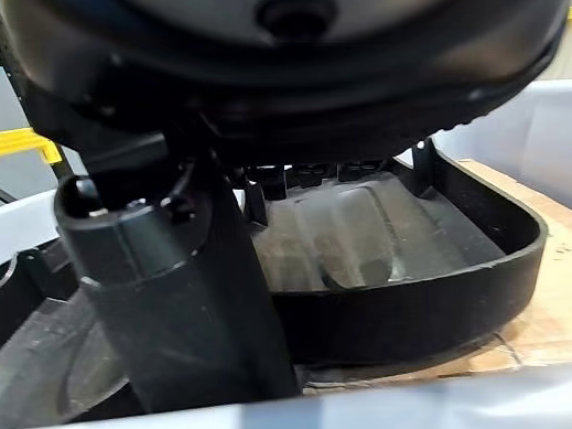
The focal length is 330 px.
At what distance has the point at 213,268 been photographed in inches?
2.52

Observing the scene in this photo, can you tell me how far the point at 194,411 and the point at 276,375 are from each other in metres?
0.026

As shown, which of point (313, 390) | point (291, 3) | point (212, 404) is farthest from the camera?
point (313, 390)

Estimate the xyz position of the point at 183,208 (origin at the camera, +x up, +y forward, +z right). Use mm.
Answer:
(1, 60, -18)

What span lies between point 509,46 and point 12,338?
258 mm

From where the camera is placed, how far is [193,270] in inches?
2.42

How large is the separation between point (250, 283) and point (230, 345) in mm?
14

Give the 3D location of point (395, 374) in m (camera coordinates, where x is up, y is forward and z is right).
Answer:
(-0.068, 0.137, 0.046)

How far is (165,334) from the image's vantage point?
63 mm

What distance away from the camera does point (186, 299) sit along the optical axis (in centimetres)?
6.2

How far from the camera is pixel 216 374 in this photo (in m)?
0.068

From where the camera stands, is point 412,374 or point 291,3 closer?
point 291,3

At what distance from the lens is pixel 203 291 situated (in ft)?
0.206

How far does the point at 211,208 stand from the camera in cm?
6.5

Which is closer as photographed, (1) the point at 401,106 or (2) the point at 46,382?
(1) the point at 401,106

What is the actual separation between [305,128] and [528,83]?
4.2cm

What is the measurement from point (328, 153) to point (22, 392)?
187mm

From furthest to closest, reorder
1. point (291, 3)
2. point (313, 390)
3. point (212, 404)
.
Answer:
point (313, 390) → point (212, 404) → point (291, 3)

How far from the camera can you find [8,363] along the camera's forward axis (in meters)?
0.170

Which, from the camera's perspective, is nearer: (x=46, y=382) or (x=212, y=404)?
(x=212, y=404)

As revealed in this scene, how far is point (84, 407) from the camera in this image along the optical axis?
0.090 meters

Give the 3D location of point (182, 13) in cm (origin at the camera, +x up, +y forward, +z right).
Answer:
(2.6, 4.6, -1.4)

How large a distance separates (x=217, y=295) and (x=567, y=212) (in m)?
0.269
